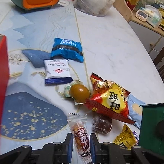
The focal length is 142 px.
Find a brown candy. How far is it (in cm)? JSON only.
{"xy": [101, 125], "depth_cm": 26.6}
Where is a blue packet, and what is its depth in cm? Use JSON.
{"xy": [67, 49], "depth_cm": 34.7}
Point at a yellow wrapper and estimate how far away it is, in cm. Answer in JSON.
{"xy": [125, 139], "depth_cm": 25.7}
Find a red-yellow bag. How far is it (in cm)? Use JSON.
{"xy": [111, 98], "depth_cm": 26.1}
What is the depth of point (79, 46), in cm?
38.1
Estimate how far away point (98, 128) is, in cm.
26.7
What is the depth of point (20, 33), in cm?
37.5
